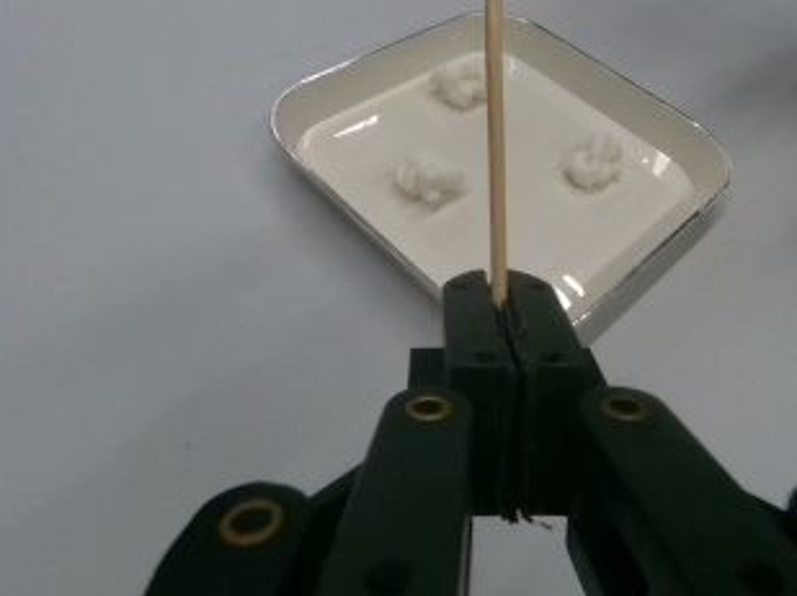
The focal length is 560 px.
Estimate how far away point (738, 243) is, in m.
0.23
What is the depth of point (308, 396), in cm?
17.3
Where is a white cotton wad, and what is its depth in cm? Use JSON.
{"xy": [594, 163], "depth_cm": 23.2}
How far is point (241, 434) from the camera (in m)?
0.16
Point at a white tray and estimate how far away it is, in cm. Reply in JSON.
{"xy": [362, 114], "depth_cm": 25.0}
